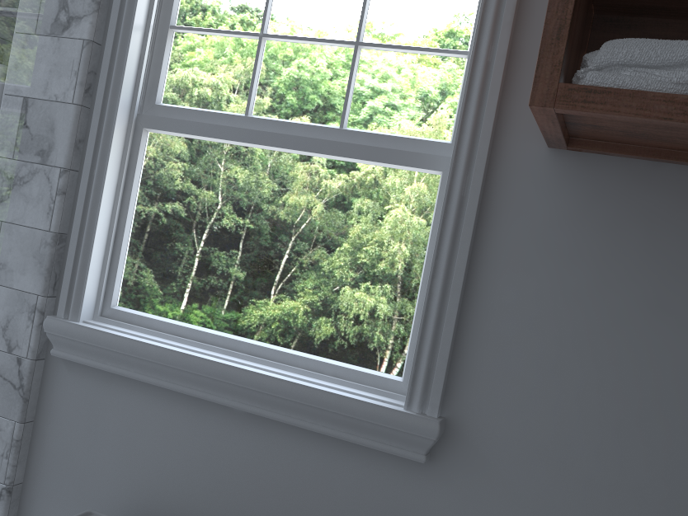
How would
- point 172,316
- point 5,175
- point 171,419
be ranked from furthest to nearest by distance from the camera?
1. point 172,316
2. point 5,175
3. point 171,419

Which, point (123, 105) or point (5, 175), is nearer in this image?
point (123, 105)

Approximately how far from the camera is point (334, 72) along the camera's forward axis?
14577 mm

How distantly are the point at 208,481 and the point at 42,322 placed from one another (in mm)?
585

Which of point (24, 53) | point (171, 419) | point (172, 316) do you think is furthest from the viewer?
point (172, 316)

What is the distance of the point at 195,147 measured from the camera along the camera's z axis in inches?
556

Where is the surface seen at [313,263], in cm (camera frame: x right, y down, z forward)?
(-57, 10, 1396)

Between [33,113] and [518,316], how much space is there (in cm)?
428

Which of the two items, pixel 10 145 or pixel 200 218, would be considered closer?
pixel 10 145

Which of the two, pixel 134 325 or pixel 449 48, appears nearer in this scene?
pixel 134 325

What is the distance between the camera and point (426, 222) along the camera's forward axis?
13980 millimetres

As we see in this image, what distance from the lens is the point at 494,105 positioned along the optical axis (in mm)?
1473

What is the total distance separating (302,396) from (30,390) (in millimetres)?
751

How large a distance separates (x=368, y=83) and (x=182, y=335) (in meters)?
13.3

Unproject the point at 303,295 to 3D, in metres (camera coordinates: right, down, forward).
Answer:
(-0.76, 0.71, 13.87)

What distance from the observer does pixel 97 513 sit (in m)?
1.69

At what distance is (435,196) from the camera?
1405 cm

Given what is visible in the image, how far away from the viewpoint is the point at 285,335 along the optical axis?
13.8 metres

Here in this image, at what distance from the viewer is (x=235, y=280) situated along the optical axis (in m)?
13.9

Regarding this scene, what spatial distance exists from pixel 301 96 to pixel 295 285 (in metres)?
3.79

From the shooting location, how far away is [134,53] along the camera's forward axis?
1.81m

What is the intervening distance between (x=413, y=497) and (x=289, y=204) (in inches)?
503

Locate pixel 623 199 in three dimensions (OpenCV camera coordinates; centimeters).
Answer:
(54, -11, 141)
